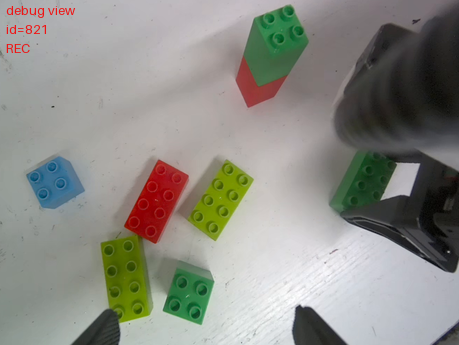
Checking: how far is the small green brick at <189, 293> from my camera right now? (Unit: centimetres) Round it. 18 centimeters
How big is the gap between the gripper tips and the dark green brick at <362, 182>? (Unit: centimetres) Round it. 19 centimeters
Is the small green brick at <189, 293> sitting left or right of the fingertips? Left
